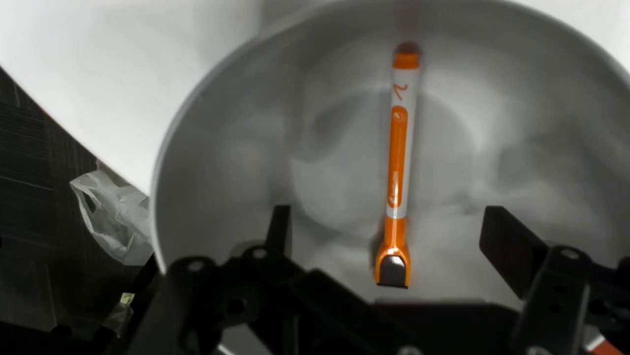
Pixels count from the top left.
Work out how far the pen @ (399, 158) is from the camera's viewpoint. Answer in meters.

0.165

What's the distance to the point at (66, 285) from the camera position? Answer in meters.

1.340

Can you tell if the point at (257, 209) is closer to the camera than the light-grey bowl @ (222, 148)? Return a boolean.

False

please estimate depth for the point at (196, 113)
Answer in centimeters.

10.4

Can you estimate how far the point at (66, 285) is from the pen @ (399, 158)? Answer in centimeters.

157.7

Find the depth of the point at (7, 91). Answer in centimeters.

98.7

